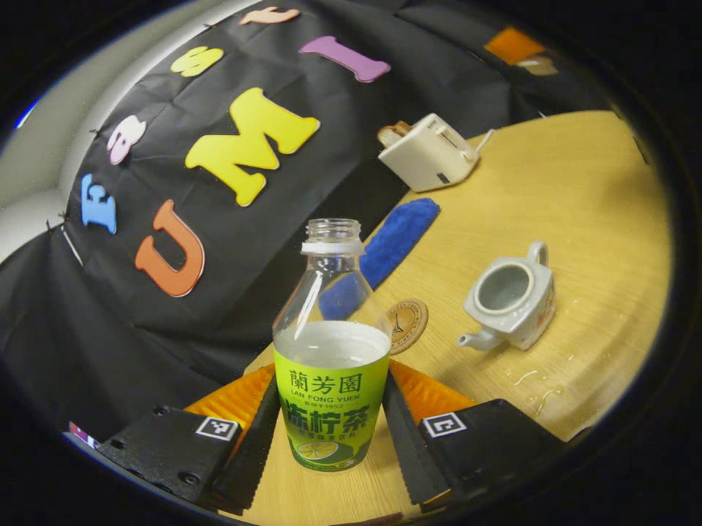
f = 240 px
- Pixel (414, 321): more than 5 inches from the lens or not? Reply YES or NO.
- YES
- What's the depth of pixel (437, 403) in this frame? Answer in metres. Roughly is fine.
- I'd say 0.08 metres.
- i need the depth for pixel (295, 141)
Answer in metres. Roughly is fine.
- About 0.53 metres from the camera.
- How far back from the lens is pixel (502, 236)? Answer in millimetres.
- Estimated at 240 millimetres.
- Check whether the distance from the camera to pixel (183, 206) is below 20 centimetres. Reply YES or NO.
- NO
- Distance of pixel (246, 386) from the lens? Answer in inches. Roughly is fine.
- Roughly 4 inches from the viewpoint.
